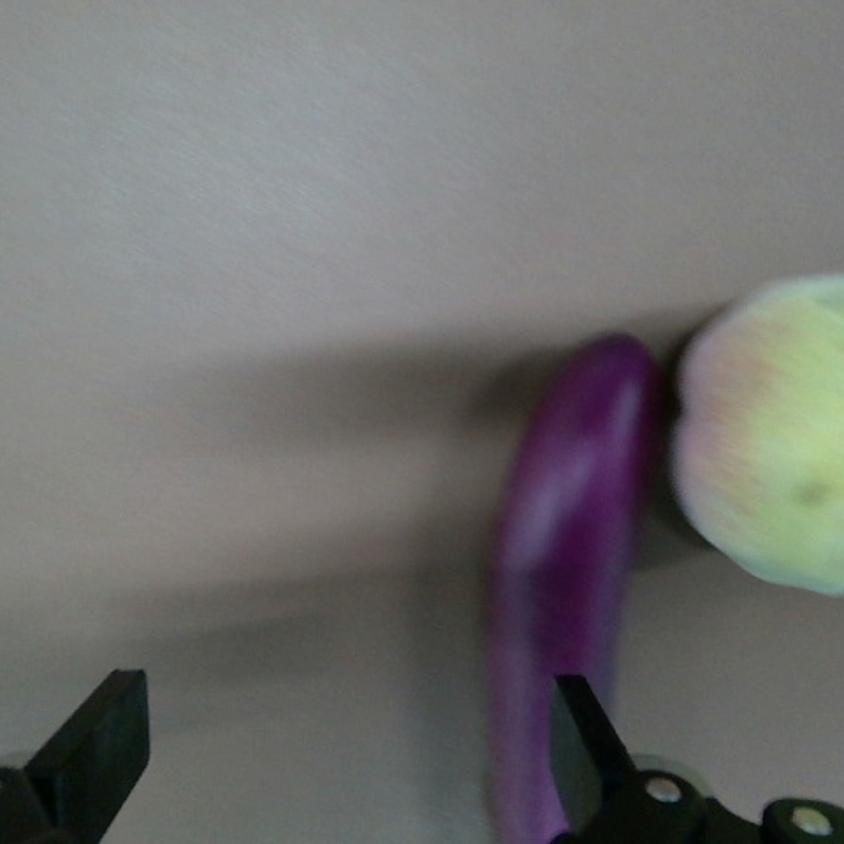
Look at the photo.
Looking from the camera, where would a wedge on the eggplant at <567, 547> stop it from drifting sideways into the peach at <820, 433>, left or right? right
As a diptych made by cutting this image in two, which panel shows the peach at <820, 433>, right or left? right
For the slowest grab of the eggplant at <567, 547>, should the gripper parked at the right or left edge of the picture be used? left
